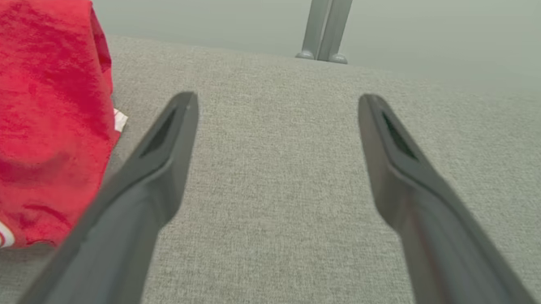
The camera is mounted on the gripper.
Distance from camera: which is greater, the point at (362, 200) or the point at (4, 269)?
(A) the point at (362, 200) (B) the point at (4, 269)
(A) the point at (362, 200)
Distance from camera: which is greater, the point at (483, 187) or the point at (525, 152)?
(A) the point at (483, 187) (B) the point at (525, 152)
(B) the point at (525, 152)
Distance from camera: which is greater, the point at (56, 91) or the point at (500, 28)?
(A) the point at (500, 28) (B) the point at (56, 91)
(A) the point at (500, 28)
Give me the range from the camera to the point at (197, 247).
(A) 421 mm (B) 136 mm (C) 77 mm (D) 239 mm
(D) 239 mm
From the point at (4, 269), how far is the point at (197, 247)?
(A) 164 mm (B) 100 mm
(B) 100 mm
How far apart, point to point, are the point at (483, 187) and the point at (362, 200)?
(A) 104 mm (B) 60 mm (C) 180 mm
(A) 104 mm
